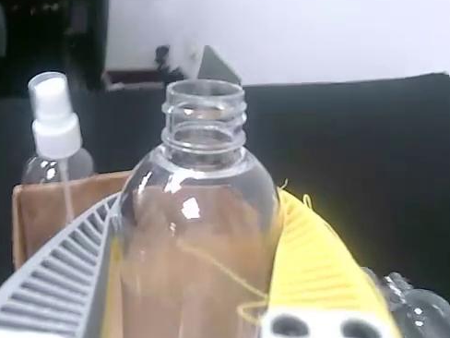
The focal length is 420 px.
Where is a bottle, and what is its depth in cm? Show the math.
Location: (201, 219)
Edges: (121, 217), (279, 217)
Size in the image = 279 - 121 = 158 px
Actual size ≈ 4.1 cm
Distance from the camera = focal length * actual size / size in the image = 420 * 4.1 / 158 = 10.9 cm
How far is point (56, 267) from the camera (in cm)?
9.3
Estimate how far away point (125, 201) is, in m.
0.110
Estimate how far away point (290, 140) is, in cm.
49.6
